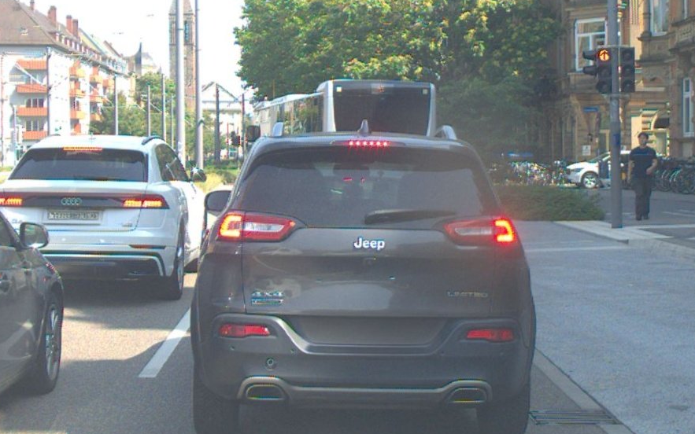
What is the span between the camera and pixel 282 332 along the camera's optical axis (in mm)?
6049

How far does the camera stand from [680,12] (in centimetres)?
4550

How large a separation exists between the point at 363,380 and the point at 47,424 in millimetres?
2105

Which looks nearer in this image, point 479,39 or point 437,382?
point 437,382

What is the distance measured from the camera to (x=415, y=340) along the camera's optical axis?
246 inches

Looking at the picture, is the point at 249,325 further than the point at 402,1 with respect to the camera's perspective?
No

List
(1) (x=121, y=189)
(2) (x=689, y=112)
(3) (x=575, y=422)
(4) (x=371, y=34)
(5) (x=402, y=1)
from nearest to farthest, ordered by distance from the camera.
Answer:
1. (3) (x=575, y=422)
2. (1) (x=121, y=189)
3. (2) (x=689, y=112)
4. (5) (x=402, y=1)
5. (4) (x=371, y=34)

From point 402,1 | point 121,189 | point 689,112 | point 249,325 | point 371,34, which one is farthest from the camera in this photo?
point 371,34

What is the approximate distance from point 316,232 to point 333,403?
81 centimetres

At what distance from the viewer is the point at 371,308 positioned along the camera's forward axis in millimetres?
6188

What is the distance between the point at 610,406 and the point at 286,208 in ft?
9.51

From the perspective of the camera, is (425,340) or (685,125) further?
(685,125)

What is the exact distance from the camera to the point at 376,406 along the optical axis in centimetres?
649

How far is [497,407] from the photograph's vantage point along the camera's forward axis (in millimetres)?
6775

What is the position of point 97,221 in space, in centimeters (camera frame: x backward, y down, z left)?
(-1245, 4, 245)

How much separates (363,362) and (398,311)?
0.29m

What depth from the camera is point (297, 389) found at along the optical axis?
6239mm

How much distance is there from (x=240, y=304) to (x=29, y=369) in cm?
189

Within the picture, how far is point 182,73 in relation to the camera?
4458 centimetres

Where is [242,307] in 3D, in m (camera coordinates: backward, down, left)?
(-6.27, 0.42, 0.51)

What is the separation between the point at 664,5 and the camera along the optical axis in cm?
4879

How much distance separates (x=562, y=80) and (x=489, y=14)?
5791 mm

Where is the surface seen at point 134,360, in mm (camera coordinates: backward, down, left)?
(-9518, 1019, 1585)
